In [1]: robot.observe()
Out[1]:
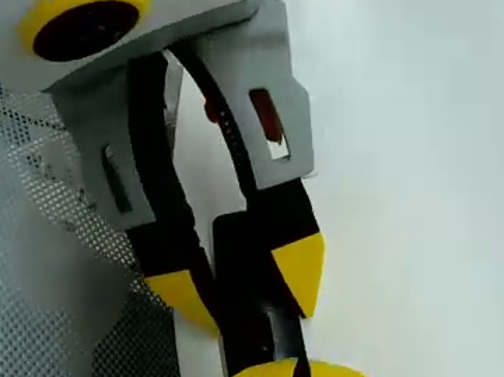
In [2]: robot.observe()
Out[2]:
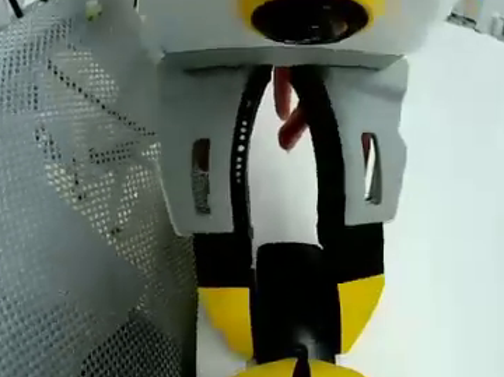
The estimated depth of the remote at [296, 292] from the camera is 14 centimeters.
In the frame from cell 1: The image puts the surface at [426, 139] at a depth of 18 centimeters.
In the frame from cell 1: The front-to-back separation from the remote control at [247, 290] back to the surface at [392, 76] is 8 centimeters.
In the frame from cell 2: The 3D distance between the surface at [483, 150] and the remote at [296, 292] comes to 24 centimeters.
